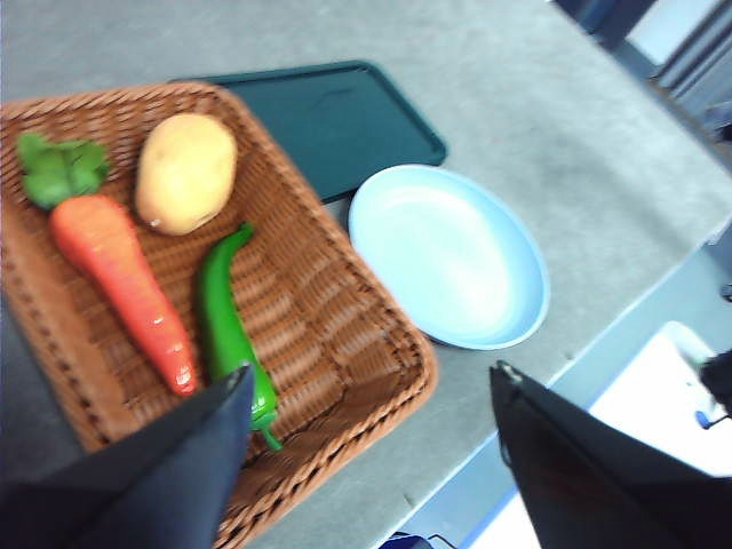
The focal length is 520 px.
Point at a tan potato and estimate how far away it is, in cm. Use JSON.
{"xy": [185, 172], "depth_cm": 33.4}
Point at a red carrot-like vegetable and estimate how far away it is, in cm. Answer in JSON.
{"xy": [124, 287], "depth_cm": 30.0}
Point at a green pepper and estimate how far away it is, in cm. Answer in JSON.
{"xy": [223, 324], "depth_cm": 31.5}
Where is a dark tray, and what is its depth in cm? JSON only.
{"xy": [326, 120], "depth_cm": 53.3}
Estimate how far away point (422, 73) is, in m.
0.669
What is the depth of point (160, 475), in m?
0.084
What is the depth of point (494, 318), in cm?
47.0
